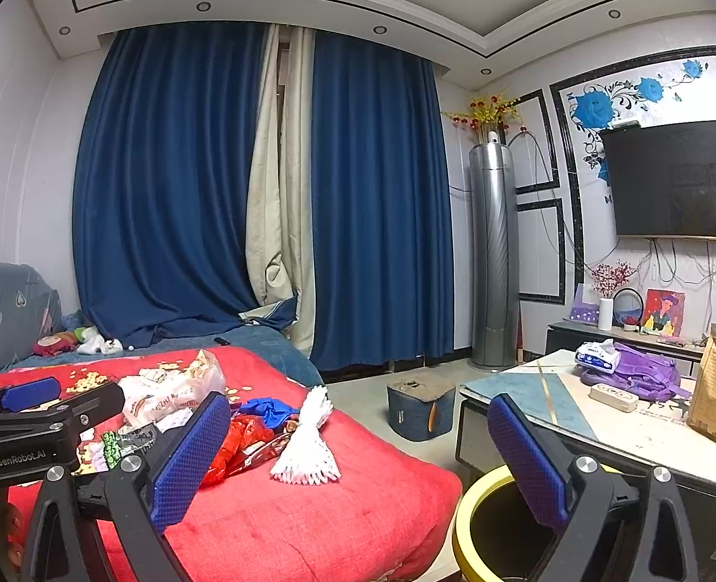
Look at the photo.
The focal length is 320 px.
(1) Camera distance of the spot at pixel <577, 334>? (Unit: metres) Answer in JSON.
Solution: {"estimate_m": 1.53}
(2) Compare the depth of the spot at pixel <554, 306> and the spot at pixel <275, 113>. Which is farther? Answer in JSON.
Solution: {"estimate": "spot at pixel <554, 306>"}
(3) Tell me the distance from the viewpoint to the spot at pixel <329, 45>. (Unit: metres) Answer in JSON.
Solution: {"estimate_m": 1.90}
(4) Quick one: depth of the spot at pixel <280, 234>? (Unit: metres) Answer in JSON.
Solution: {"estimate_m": 1.84}
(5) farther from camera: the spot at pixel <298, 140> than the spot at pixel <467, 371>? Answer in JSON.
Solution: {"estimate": false}
